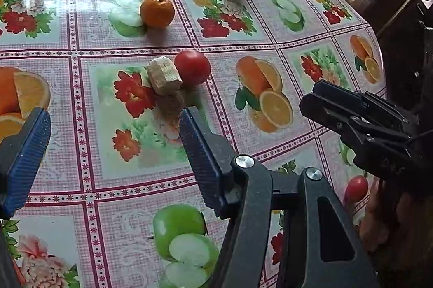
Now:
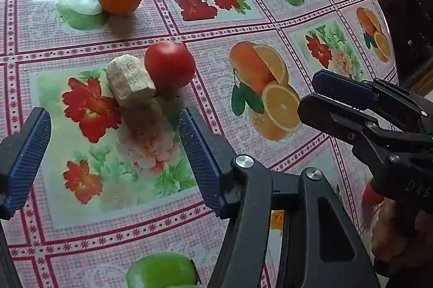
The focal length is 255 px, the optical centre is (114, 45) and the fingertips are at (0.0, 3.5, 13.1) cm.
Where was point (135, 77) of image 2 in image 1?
[169, 72]
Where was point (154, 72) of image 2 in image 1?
[181, 72]
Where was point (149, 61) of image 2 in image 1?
[177, 64]
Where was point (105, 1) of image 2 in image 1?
[146, 18]
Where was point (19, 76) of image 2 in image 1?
[81, 66]
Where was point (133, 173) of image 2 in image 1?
[163, 141]
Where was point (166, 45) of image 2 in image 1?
[191, 52]
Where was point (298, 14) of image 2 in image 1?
[297, 38]
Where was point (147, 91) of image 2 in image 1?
[177, 82]
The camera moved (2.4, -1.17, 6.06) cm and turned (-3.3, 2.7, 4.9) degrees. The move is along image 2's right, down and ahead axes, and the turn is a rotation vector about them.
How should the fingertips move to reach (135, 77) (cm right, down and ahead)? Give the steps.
Same point in image 1: (169, 72)
Lens distortion: small
Corrected for the turn = (169, 72) rotated by (3.3, -2.7, -4.9) degrees = (158, 53)
Parallax in y = 53 − 77 = -24 px
Pixels from centre = 53 − 45 = 8 px
Depth = (focal length × move down − pixels from centre × move ahead) / parallax = (255 × (-1.17) − 8 × 6.06) / (-24) = (-298.35 − 48.48) / (-24) = -346.83 / (-24) = 14.5 cm
Right of the camera = (x − centre x) × depth / focal length = (135 − 114) × 14.5 / 255 = 1.2 cm
Down from the camera = (y − centre y) × depth / focal length = (77 − 45) × 14.5 / 255 = 1.8 cm
From the fingertips = (right, down, depth) − fingertips = (1.2, 1.8, 14.5) − (0.0, 3.5, 13.1) = (1.2, -1.7, 1.4) cm
Would the fingertips close on that exact spot? no
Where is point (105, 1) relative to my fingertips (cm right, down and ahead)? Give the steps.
Same point in image 1: (146, 18)
Lens distortion: small
Corrected for the turn = (146, 18) rotated by (3.3, -2.7, -4.9) degrees = (131, 1)
Parallax in x = 131 − 105 = 26 px
Pixels from centre = 131 − 114 = 17 px
Depth = (focal length × move right − pixels from centre × move ahead) / parallax = (255 × 2.4 − 17 × 6.06) / 26 = (612 − 103.02) / 26 = 508.98 / 26 = 19.6 cm
Right of the camera = (x − centre x) × depth / focal length = (105 − 114) × 19.6 / 255 = -0.7 cm
Down from the camera = (y − centre y) × depth / focal length = (1 − 45) × 19.6 / 255 = -3.4 cm
From the fingertips = (right, down, depth) − fingertips = (-0.7, -3.4, 19.6) − (0.0, 3.5, 13.1) = (-0.7, -6.9, 6.5) cm
Would the fingertips close on that exact spot? no
